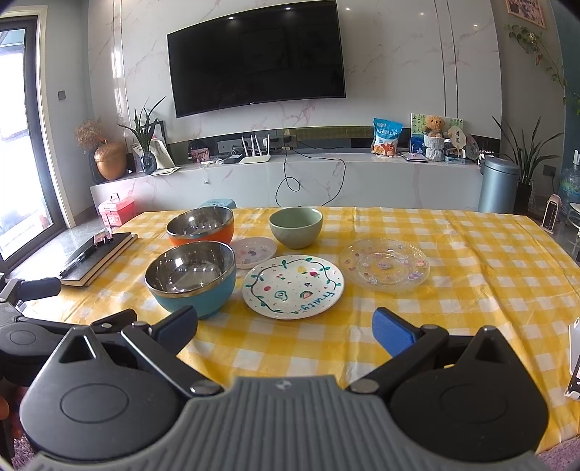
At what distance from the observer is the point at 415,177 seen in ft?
4.790

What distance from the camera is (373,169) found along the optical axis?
149.4 centimetres

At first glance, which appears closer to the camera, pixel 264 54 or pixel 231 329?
pixel 231 329

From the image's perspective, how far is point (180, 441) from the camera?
1.44 inches

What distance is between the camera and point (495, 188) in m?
1.187

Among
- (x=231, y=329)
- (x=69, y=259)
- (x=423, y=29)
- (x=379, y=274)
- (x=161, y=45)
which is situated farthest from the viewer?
(x=161, y=45)

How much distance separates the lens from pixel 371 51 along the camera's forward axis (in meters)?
1.341

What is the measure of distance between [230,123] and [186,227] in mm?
1532

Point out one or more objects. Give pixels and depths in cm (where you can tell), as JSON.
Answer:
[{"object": "clear glass plate", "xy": [384, 265]}, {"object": "green ceramic bowl", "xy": [295, 226]}, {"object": "white painted plate", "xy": [293, 286], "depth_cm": 38.6}, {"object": "small pink-patterned dish", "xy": [253, 251], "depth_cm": 48.5}, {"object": "black notebook", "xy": [97, 257], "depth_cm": 48.1}, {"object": "blue steel-lined bowl", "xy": [190, 277], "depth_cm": 36.4}]

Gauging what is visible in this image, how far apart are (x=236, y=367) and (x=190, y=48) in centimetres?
197.5

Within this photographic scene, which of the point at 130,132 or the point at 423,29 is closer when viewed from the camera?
the point at 423,29

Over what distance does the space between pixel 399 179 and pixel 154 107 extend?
1.845m

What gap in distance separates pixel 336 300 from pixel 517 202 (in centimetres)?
172.6

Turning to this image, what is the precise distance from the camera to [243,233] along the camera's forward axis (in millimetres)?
560

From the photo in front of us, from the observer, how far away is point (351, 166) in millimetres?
1516

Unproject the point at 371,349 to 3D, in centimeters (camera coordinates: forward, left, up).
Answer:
(27.7, -9.6, -11.8)

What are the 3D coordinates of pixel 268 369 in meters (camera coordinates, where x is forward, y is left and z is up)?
(0.269, 0.018, -0.134)

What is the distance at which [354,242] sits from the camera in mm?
488
